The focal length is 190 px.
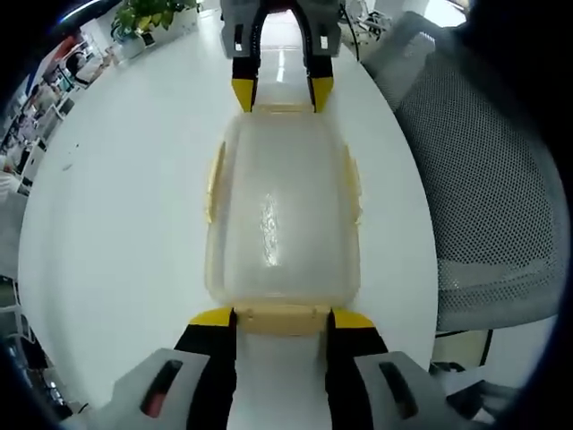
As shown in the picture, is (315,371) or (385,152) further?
(385,152)

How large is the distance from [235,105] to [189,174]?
0.101 m

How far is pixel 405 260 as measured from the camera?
0.136 metres

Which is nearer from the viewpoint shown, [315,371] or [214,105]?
[315,371]

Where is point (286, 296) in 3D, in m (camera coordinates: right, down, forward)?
(0.002, 0.051, 0.123)

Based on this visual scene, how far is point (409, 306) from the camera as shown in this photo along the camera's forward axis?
0.406ft

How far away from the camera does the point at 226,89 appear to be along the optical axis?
199 mm

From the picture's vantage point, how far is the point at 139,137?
0.180 meters

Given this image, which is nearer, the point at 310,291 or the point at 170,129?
the point at 310,291

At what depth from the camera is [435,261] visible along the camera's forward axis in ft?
0.442

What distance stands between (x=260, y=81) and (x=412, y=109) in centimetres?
22.8

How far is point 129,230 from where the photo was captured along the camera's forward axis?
0.143 meters

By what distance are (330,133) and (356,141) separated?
0.028 m

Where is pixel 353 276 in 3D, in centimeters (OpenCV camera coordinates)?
(5.3, 4.1, 13.2)

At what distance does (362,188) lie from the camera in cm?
15.4

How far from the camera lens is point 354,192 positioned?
5.95 inches

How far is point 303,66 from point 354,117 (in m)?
0.134
